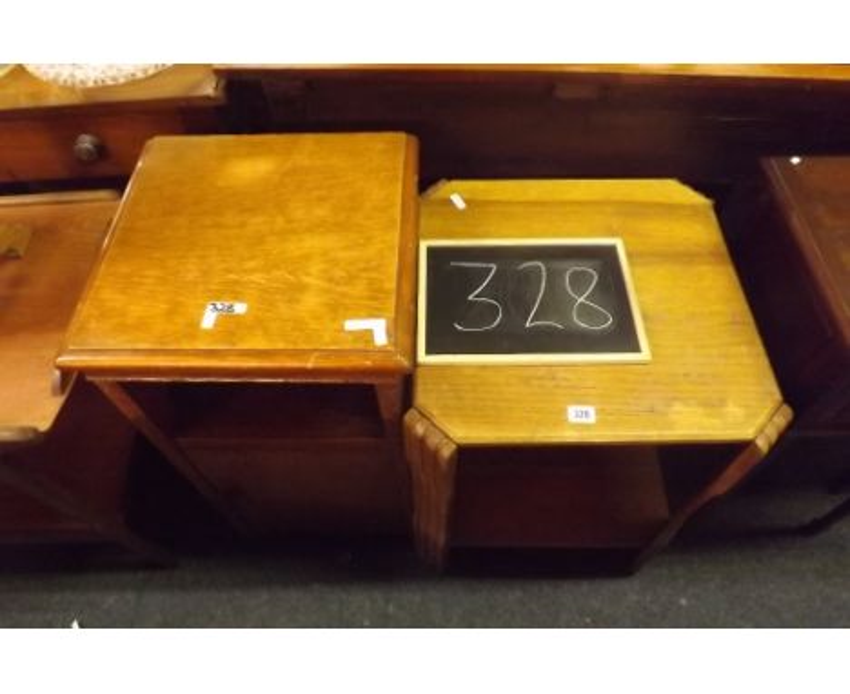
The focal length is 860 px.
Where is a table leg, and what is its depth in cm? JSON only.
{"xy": [431, 485], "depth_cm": 131.3}
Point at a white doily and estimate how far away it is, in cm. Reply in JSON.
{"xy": [93, 73], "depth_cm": 142.2}
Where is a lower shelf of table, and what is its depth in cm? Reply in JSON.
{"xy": [558, 498], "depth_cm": 164.4}
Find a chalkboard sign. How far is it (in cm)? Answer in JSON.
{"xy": [527, 302], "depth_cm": 132.1}
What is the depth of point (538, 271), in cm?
135.5
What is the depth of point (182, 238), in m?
1.182
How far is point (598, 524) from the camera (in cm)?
162.5
